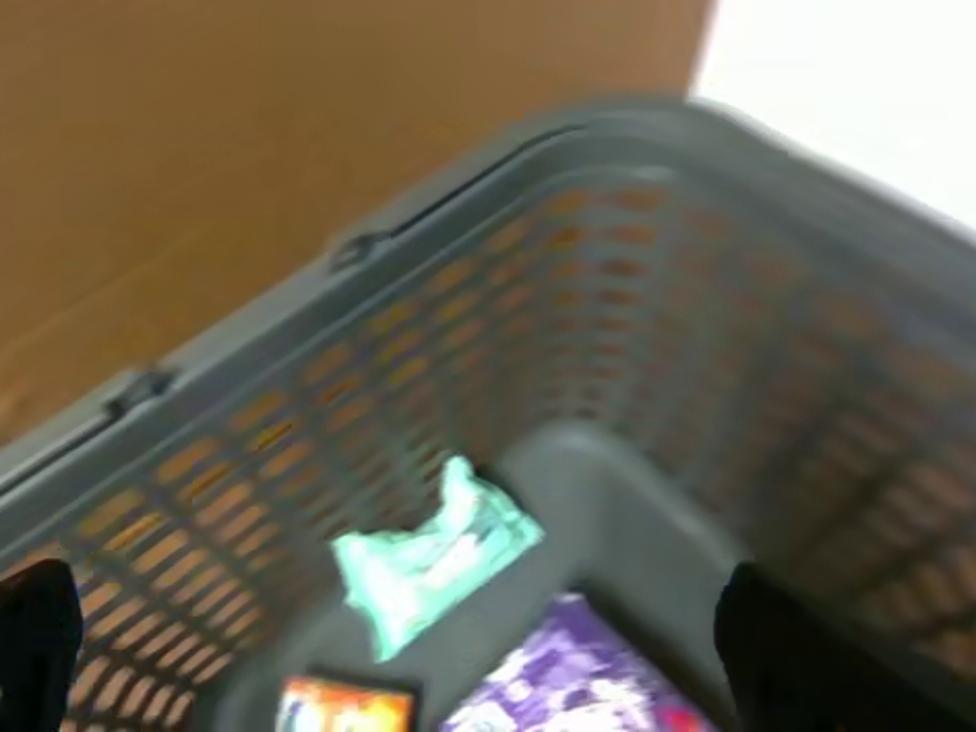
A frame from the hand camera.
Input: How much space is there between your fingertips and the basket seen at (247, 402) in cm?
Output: 19.3 centimeters
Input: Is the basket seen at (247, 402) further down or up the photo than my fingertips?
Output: up
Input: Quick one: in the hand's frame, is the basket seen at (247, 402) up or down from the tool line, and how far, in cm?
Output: 6.5 centimeters down
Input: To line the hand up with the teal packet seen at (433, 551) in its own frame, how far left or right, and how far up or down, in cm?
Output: 2.3 centimeters to the right; 21.5 centimeters down
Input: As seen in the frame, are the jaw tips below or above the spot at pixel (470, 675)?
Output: above
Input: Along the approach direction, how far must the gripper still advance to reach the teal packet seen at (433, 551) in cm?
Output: 25.0 centimeters
